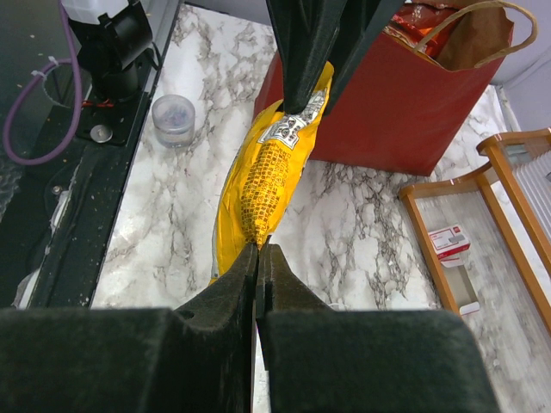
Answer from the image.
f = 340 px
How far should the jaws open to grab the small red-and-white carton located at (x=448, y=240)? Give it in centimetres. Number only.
4.1
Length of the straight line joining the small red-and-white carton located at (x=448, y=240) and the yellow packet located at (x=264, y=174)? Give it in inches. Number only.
18.6
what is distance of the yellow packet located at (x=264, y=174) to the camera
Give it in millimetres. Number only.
150
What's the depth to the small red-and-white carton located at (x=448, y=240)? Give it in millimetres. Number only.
530
